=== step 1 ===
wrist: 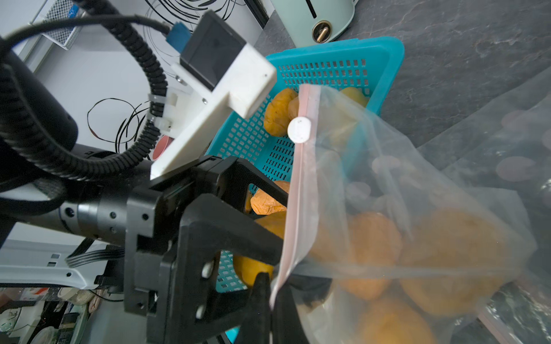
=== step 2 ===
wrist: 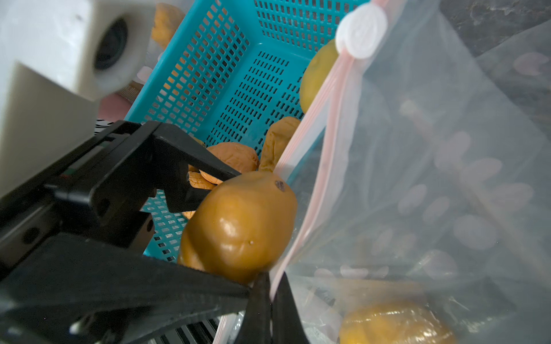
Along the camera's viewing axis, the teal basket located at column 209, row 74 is 32.1 cm out.
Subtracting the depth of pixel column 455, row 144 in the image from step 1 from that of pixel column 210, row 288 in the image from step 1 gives -13.3 cm.
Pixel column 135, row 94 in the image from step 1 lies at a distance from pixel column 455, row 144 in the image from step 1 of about 72.3 cm.
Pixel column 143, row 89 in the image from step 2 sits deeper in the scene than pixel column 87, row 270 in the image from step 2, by 21.7 cm.
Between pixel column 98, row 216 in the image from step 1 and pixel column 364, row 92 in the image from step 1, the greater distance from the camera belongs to pixel column 364, row 92 in the image from step 1.
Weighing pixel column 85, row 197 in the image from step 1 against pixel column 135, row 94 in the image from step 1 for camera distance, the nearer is pixel column 85, row 197 in the image from step 1.
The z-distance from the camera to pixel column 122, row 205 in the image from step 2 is 10.7 cm.
